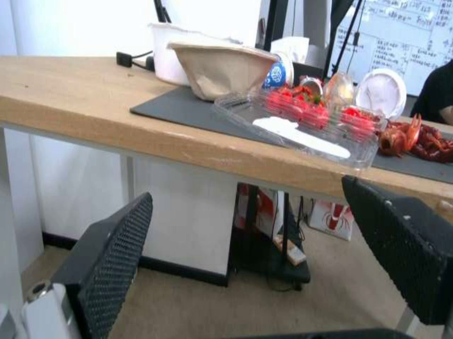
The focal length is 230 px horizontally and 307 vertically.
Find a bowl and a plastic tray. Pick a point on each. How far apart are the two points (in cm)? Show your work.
Bowl: pixel (224, 68), depth ≈ 35.8 cm
Plastic tray: pixel (318, 134), depth ≈ 29.5 cm
Difference in the image plane ≈ 14.9 cm
Depth difference = 35.8 - 29.5 = 6.3 cm
Total distance = √(difference in the image plane² + depth difference²) = √(14.9² + 6.3²) = 16.2 cm
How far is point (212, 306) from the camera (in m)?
1.005
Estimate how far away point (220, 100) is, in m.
0.311
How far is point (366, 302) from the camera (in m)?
1.188
